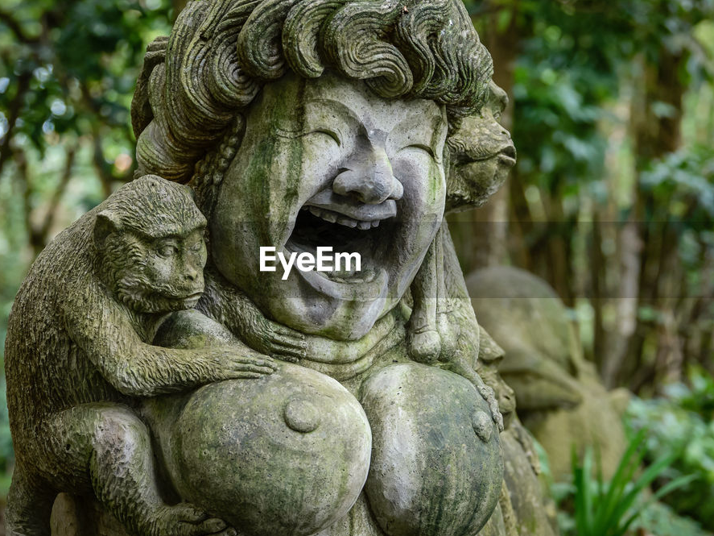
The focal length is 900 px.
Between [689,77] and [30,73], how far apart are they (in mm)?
4117

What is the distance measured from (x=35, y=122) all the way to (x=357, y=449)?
2.90m

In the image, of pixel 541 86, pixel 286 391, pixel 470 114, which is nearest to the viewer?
pixel 286 391

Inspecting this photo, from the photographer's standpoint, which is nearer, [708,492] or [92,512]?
[92,512]

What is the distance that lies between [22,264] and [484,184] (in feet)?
23.5

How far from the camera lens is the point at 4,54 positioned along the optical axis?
15.2ft

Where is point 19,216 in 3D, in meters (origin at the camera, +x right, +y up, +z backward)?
(-3.25, 0.50, -8.81)

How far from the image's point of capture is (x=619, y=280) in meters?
7.03

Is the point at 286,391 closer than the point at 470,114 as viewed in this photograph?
Yes

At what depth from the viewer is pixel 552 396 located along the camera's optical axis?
169 inches

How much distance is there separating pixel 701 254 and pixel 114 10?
4770 millimetres

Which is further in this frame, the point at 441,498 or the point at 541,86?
the point at 541,86

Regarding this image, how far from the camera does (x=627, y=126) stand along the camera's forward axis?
7930mm

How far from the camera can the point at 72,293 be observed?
171 centimetres

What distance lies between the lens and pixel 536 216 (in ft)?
26.0

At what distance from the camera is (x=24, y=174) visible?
203 inches

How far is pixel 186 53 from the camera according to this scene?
1.72m

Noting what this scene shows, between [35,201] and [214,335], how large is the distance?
21.3 ft

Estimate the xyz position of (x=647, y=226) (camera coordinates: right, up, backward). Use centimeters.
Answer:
(230, 33, -707)

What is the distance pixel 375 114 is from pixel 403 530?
80 cm

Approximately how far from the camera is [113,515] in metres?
1.71

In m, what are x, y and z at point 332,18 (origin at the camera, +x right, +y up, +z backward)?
(-0.05, 0.45, -1.65)

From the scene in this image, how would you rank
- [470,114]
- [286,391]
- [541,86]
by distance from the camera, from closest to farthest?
[286,391] → [470,114] → [541,86]
